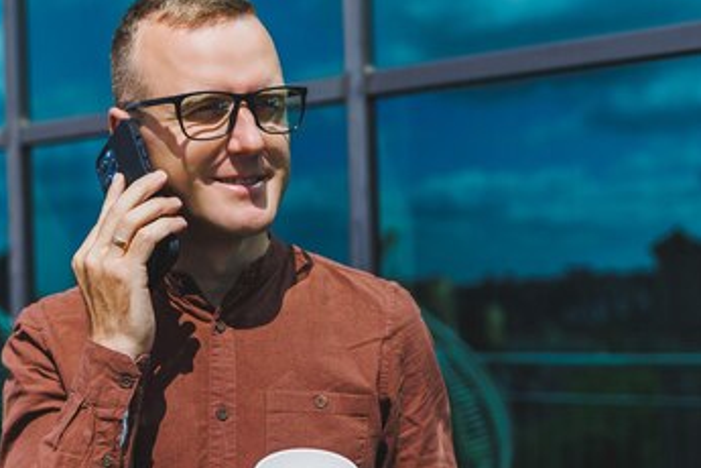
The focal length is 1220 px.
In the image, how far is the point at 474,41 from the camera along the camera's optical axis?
140 inches

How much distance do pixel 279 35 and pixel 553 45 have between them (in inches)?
36.2

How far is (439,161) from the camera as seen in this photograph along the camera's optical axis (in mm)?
3772

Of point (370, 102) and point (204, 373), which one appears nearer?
point (204, 373)

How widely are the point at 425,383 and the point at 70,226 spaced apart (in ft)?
7.13

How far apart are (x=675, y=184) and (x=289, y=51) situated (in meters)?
1.51

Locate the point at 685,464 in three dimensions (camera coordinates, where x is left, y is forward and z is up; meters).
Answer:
(-1.31, 4.74, -0.90)

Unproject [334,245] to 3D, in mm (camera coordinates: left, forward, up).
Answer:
(46, 3457, -32)

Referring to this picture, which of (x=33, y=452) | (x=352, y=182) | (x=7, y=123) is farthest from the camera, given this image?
(x=7, y=123)

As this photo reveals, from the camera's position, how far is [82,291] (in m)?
1.73

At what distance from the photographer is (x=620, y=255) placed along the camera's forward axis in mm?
4677

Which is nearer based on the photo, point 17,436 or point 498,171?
point 17,436

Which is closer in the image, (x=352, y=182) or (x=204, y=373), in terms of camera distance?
(x=204, y=373)

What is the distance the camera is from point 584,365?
5.41 m

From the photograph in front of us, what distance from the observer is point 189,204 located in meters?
1.83

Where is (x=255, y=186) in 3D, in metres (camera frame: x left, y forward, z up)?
(0.14, 1.80, 0.07)

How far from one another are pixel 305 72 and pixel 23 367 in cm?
178

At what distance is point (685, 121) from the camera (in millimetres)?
3709

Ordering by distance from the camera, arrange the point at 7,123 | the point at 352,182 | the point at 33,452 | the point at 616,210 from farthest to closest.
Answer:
the point at 616,210, the point at 7,123, the point at 352,182, the point at 33,452

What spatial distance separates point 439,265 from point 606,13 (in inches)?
37.6

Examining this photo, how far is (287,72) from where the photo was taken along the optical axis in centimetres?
352

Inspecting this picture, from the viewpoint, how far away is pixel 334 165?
11.2 ft

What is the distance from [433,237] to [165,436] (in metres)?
2.13
